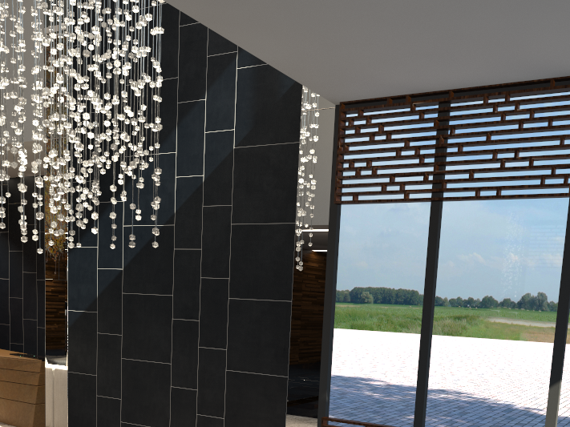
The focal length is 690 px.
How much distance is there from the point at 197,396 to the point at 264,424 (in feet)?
2.19

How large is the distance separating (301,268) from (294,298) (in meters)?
0.22

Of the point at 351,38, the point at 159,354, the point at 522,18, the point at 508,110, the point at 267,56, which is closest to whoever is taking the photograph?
the point at 522,18

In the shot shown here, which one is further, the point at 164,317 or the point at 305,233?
the point at 164,317

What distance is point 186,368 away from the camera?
5.51m

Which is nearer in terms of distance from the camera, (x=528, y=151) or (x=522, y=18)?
(x=522, y=18)

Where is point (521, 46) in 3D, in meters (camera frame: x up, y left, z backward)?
(0.81, -1.20, -3.87)

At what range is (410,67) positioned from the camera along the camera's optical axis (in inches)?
168

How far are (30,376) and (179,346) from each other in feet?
8.19

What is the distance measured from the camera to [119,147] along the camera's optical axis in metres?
6.13

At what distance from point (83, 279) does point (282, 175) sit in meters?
2.15

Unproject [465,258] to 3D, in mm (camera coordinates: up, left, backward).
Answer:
(-279, -1146, -4485)

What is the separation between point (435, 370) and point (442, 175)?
4.05 ft

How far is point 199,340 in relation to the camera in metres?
5.48

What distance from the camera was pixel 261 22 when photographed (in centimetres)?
374

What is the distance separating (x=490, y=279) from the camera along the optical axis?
438cm

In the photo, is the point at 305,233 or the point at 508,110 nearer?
the point at 508,110

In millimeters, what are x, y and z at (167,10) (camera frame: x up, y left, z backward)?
(1508, 912, -6000)

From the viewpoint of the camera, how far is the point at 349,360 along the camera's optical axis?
4786 mm

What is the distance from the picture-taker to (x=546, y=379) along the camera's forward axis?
4.11m

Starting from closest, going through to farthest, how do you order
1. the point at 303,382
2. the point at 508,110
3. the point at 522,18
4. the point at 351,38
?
the point at 522,18
the point at 351,38
the point at 508,110
the point at 303,382

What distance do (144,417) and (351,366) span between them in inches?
79.1

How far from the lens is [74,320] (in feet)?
20.4
